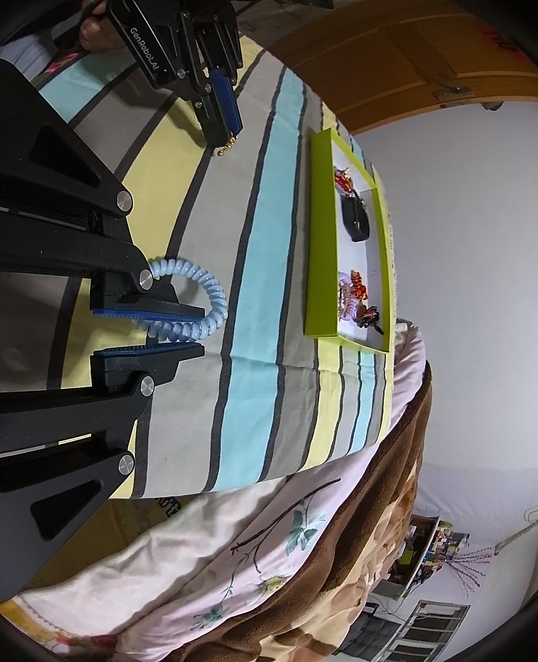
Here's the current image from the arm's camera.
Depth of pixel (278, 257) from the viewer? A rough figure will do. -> Looking through the camera, pixel (278, 257) is about 209 mm away.
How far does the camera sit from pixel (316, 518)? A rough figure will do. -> In this image, the depth of pixel (316, 518) is roughly 300 mm.
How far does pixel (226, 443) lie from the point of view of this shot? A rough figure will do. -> The distance between the lens and pixel (226, 443) is 161 mm.
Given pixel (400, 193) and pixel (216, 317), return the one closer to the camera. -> Of pixel (400, 193) and pixel (216, 317), the one in front from the camera's view is pixel (216, 317).
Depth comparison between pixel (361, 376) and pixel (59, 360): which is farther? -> In terms of distance to the camera, between pixel (361, 376) and pixel (59, 360) the larger belongs to pixel (361, 376).
